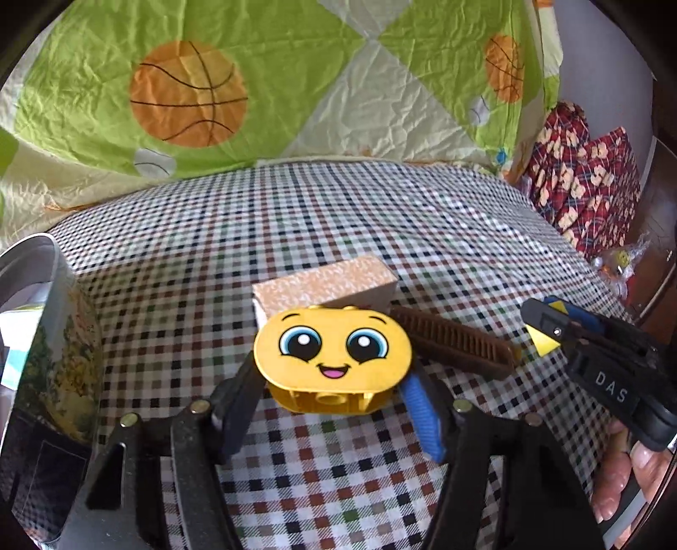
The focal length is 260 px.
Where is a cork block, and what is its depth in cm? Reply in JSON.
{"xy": [326, 284], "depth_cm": 13.2}
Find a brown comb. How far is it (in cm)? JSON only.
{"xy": [457, 343], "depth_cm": 14.3}
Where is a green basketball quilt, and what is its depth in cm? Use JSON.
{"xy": [254, 85], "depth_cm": 23.6}
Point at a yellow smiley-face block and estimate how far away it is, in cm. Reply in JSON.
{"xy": [332, 347], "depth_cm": 9.8}
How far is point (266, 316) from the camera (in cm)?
11.6
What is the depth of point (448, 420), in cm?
6.8
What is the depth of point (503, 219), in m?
0.317
